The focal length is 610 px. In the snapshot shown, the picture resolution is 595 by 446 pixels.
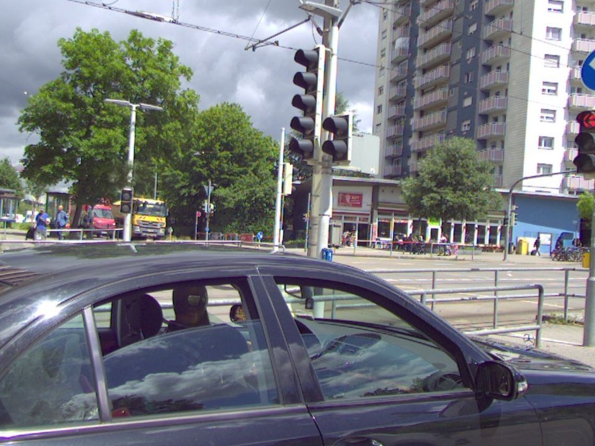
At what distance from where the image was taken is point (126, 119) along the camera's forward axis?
94.0 ft

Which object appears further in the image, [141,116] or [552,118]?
[552,118]

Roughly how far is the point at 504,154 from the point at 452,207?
21.5 meters

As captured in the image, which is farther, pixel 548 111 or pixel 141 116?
pixel 548 111

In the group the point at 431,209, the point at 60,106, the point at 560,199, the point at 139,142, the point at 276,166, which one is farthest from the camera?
the point at 560,199

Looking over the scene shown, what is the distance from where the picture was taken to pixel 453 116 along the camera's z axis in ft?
254

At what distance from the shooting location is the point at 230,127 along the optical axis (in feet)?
226

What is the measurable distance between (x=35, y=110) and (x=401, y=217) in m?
40.0

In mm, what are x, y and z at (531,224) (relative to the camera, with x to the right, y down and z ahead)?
(22811, 219, 63949)

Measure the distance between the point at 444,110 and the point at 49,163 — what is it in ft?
199

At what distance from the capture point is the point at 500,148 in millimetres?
70773

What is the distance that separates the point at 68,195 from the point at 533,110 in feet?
175

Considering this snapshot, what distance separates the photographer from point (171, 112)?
106ft

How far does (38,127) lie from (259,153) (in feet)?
122

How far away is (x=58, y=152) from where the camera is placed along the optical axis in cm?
2871

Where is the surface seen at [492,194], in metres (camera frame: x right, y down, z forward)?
(15.30, -2.22, 51.18)

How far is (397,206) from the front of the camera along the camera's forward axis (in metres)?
60.8

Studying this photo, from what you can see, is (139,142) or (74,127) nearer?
(74,127)

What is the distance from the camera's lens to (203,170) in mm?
61267

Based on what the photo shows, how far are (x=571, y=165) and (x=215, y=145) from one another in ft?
180

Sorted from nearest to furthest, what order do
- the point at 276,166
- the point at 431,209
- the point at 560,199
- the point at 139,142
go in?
the point at 276,166 → the point at 139,142 → the point at 431,209 → the point at 560,199

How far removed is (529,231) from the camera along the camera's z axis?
210ft

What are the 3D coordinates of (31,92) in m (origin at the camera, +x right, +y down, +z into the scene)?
(-12.65, -6.01, 27.62)
